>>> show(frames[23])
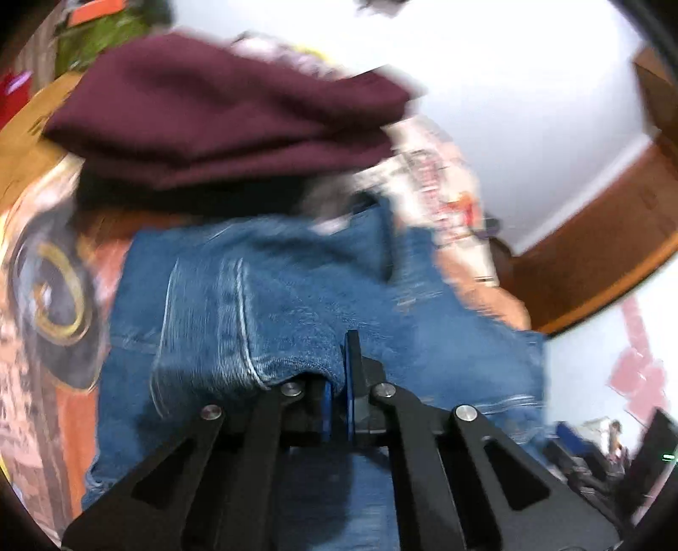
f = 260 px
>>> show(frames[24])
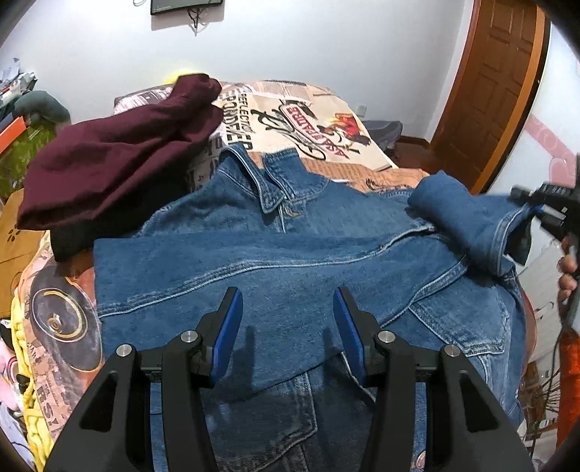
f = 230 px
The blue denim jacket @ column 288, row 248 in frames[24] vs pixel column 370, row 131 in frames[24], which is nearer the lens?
The blue denim jacket @ column 288, row 248 in frames[24].
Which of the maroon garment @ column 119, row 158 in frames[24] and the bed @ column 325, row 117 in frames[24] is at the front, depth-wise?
The maroon garment.
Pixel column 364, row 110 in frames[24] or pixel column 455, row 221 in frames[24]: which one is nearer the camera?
Pixel column 455, row 221 in frames[24].
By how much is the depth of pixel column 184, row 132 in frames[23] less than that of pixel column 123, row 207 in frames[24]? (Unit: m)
0.088 metres.
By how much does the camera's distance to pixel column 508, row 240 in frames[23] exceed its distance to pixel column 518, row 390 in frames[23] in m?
1.628 metres.
